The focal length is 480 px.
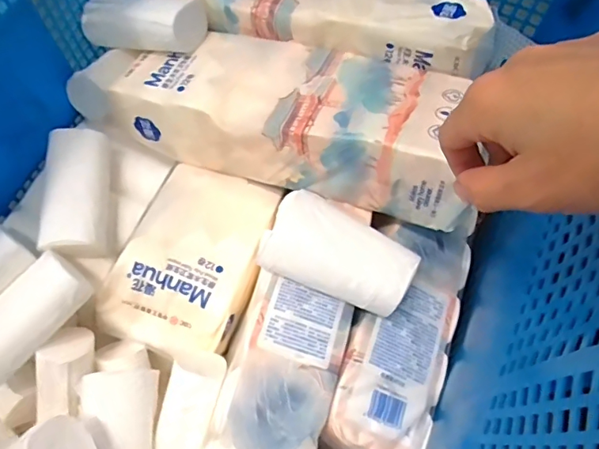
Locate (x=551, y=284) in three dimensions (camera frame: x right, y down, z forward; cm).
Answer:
(15.1, 3.6, 29.3)

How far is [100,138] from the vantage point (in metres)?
0.511

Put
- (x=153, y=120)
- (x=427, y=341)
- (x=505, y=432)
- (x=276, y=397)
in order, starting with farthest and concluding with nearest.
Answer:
(x=153, y=120) → (x=427, y=341) → (x=276, y=397) → (x=505, y=432)

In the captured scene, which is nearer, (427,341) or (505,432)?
(505,432)

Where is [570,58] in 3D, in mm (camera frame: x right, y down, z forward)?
(97, -59, 175)

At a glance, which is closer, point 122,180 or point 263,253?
point 263,253

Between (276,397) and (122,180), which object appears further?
(122,180)

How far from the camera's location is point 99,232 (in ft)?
1.587

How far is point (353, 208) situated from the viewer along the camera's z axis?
49.8 centimetres

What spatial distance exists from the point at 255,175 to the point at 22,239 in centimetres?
25.6

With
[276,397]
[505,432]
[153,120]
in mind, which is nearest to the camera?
[505,432]

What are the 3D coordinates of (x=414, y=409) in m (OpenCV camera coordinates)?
(0.103, 0.167, 0.437)

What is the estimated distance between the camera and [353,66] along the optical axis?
49.0 cm

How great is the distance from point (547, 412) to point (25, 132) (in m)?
0.530

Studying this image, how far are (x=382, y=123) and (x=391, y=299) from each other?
158mm

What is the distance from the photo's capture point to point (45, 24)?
18.80 inches

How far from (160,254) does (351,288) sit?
0.209 m

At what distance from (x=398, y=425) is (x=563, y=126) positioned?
335 millimetres

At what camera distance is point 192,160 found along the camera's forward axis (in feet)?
1.785

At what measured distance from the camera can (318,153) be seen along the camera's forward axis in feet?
1.501

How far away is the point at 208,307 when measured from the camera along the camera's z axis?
1.592 feet

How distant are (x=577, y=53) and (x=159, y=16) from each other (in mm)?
421

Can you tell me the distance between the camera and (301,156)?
1.543 ft
